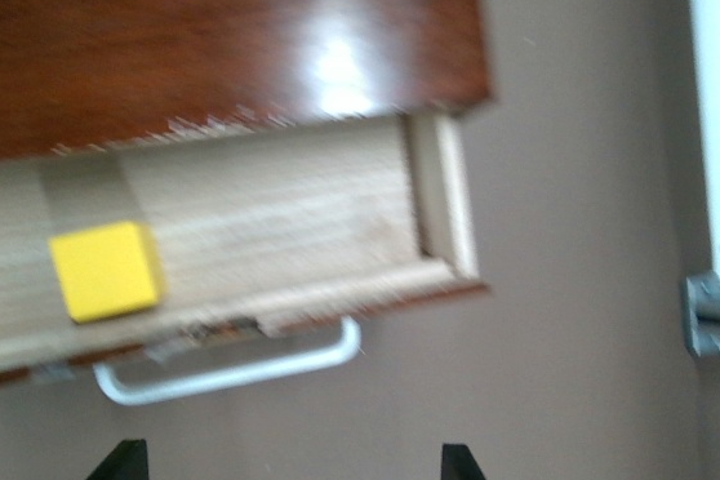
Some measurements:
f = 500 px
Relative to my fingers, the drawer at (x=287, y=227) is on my left.
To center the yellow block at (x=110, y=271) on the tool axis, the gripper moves 119 mm left and 46 mm up.
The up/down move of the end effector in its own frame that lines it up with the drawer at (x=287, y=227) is 70 mm up.
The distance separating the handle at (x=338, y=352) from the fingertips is 174 mm.
